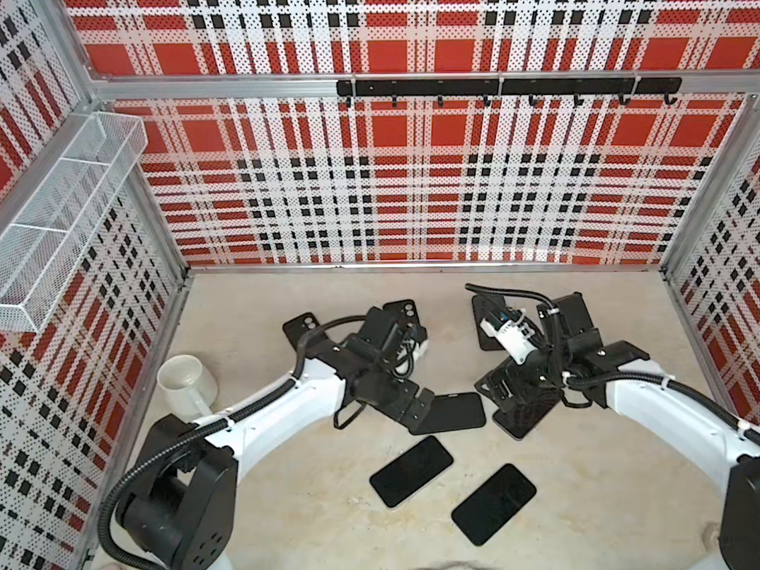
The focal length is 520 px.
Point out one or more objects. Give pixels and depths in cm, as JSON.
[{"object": "black phone", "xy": [428, 458], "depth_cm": 93.0}, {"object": "black phone", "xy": [499, 500], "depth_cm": 87.7}]
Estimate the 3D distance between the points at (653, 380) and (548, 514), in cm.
40.5
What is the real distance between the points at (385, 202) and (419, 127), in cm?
20.1
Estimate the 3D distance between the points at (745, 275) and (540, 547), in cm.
65.8
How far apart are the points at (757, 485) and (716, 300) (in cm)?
78.6
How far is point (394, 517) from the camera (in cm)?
86.4
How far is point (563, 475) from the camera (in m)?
0.918
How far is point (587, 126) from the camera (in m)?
1.009
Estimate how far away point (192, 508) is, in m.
0.451
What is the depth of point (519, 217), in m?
1.197
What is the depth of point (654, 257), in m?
1.251
